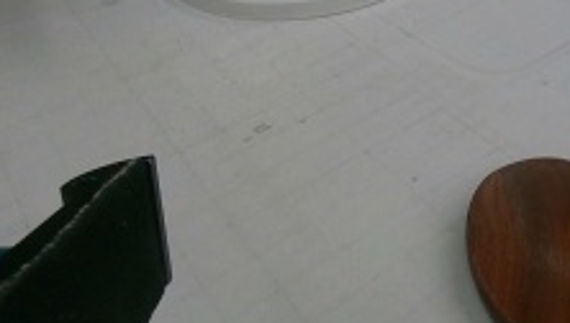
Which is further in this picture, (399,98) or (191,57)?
(191,57)

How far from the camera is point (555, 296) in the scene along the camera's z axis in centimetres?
17.9

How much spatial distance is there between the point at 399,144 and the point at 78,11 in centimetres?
25.6

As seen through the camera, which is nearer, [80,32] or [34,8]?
[80,32]

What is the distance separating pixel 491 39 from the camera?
12.16 inches

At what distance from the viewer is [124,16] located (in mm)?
388

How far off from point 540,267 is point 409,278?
4.8 cm

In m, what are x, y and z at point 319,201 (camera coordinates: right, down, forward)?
(0.016, 0.017, 0.243)

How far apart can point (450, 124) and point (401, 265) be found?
8.5 centimetres

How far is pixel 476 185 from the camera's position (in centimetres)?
23.4

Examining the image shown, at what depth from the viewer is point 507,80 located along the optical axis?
11.05 inches

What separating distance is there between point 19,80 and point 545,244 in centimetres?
30.2

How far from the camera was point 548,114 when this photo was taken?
0.258 meters

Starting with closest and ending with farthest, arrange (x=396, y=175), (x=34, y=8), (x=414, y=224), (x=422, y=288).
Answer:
(x=422, y=288) < (x=414, y=224) < (x=396, y=175) < (x=34, y=8)

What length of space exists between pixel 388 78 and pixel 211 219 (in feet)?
0.403

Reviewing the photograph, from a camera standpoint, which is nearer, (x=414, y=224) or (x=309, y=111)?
(x=414, y=224)

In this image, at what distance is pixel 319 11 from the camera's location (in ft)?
1.150

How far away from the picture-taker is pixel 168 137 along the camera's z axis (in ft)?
0.952

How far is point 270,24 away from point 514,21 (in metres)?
0.150

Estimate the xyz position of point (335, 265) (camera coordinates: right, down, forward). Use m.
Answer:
(0.020, 0.041, 0.218)

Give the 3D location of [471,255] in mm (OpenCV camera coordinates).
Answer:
(67, 34, 193)

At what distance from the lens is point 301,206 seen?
24.2cm

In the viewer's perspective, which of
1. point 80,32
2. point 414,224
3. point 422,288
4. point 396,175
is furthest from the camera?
point 80,32
